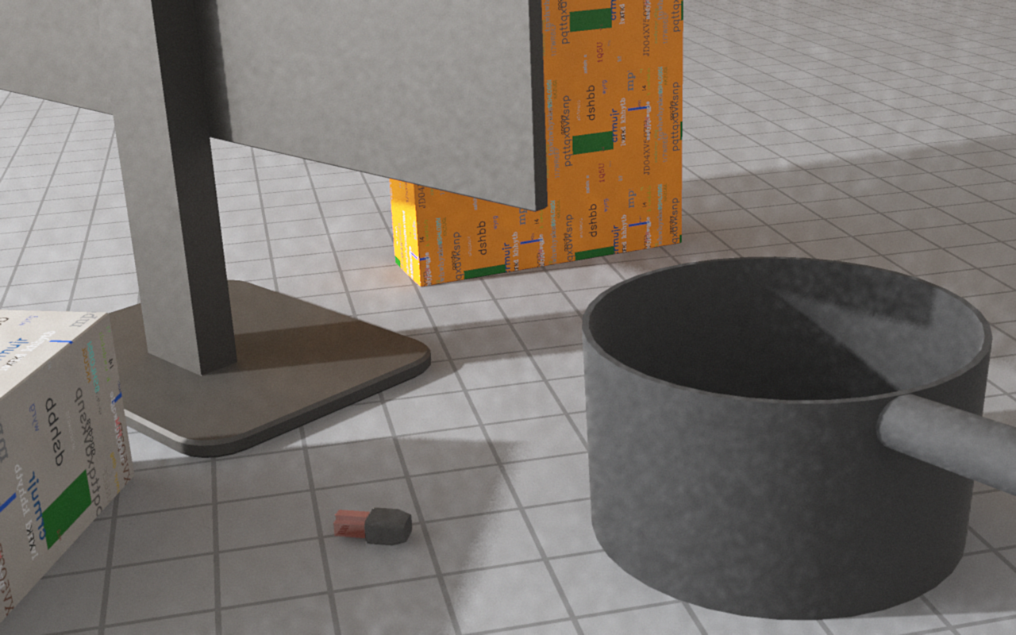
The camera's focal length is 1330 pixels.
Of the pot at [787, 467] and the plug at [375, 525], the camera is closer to the pot.
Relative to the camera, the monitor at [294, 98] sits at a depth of 66.0 cm.
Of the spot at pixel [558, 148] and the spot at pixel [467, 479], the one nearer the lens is the spot at pixel [467, 479].
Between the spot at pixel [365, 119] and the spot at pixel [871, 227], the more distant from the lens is the spot at pixel [871, 227].
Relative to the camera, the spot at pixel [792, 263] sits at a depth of 63.9 cm.
